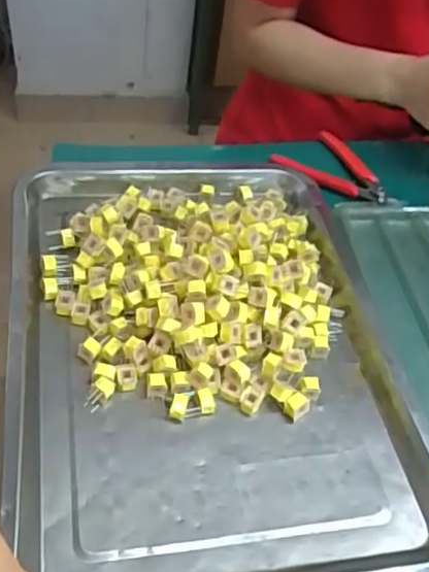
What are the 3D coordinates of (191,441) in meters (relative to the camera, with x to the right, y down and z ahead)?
(-0.017, 0.109, 0.420)

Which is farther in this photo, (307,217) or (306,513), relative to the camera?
(307,217)

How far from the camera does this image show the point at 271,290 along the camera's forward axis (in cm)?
46.9

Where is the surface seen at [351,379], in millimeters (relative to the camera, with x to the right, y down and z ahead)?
(104, 72, 466)

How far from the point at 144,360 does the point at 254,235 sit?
0.13 m

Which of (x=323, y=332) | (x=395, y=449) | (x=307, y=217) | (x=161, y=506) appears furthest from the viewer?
(x=307, y=217)

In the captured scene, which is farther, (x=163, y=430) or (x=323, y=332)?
(x=323, y=332)

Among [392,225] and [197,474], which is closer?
[197,474]

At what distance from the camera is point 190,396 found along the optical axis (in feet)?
1.42

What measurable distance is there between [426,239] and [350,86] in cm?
20.1

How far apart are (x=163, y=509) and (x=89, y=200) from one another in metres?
0.29

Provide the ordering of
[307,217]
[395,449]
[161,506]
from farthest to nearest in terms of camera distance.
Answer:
[307,217]
[395,449]
[161,506]

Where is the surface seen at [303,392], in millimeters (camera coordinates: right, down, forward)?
(64, 77, 442)

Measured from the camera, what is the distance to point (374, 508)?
1.315 ft

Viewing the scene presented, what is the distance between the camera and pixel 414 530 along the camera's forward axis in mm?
391

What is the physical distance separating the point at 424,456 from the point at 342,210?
25.7 centimetres

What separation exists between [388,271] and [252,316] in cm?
16.9

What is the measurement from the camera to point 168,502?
0.39 metres

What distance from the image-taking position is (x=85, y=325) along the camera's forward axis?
45.8cm

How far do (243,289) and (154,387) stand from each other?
0.332ft

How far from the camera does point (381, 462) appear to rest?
42.3 centimetres

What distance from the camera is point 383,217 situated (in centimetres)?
59.0

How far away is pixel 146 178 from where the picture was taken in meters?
0.57
